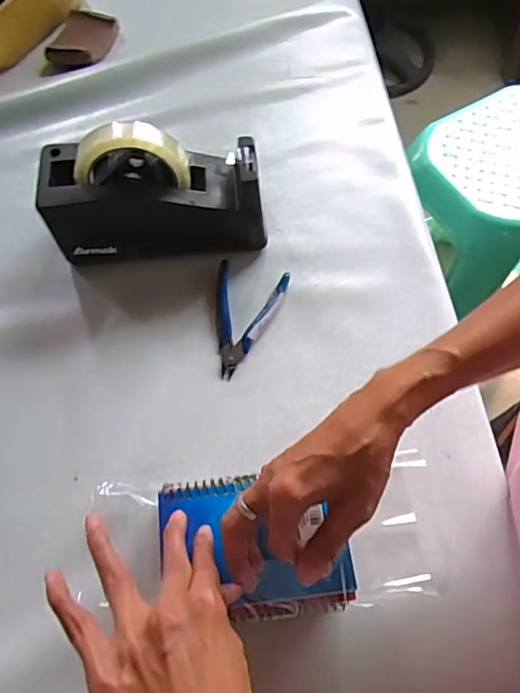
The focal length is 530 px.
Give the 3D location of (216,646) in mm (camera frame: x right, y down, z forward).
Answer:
(-23, 156, 275)

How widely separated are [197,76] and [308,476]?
540 millimetres

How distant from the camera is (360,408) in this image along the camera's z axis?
1.030 ft

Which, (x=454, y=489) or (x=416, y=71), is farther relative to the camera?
(x=416, y=71)

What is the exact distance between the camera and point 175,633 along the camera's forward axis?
0.887 ft

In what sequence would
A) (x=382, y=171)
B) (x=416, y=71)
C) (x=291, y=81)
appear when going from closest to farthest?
1. (x=382, y=171)
2. (x=291, y=81)
3. (x=416, y=71)

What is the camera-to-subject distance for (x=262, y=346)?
49.3cm

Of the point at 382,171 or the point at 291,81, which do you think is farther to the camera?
the point at 291,81

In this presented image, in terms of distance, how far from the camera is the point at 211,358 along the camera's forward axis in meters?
0.490

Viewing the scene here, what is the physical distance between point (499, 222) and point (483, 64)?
1308mm

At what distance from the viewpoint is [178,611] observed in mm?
281

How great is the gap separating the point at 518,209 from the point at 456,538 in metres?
0.635

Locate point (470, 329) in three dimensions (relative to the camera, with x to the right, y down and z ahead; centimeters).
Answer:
(12.6, -1.0, 31.7)

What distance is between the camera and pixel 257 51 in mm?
669

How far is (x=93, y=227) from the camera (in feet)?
1.608

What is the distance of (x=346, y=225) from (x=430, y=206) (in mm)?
439

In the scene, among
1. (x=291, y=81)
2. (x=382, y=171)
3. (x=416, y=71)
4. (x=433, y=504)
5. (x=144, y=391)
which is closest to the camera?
(x=433, y=504)

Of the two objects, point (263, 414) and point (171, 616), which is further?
point (263, 414)

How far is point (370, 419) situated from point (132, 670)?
18.0cm

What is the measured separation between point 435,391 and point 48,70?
63.2cm

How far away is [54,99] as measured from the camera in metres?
0.627

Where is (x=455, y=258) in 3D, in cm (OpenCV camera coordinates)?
(34.9, -15.7, 94.5)

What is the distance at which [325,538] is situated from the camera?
319mm
